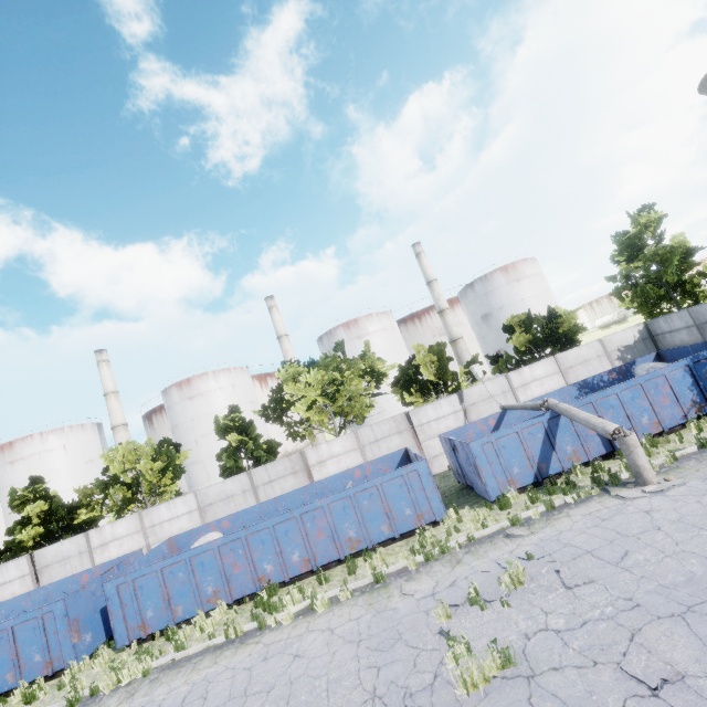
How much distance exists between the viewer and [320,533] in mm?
12188

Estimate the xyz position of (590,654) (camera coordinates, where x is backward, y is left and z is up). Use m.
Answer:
(-5.44, -3.65, -4.63)

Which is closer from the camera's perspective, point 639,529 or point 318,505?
point 639,529

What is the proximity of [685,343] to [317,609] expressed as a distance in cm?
2213

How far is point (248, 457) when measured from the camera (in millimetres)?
24625

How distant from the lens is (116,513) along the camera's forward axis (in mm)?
20234

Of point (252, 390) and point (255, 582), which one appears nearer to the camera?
point (255, 582)

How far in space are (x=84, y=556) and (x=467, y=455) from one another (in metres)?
20.3

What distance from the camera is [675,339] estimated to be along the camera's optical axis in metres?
19.3

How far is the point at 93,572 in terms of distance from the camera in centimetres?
1587

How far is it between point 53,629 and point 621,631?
52.8ft

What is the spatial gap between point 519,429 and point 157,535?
1871 cm

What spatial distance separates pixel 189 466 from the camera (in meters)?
48.8

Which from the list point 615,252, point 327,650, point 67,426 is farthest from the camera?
point 67,426

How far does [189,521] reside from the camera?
18.8 meters

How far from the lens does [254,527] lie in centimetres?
1216

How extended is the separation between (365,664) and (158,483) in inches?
769

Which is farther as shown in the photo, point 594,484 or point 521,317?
point 521,317

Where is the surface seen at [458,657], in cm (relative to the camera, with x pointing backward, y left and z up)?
(-624, -186, -537)

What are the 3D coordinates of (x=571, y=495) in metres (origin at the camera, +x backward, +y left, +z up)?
(-10.45, -6.45, -4.19)

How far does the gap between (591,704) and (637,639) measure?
4.55 ft

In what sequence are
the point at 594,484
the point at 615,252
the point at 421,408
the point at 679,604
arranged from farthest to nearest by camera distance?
1. the point at 615,252
2. the point at 421,408
3. the point at 594,484
4. the point at 679,604

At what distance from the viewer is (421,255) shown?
2112 inches
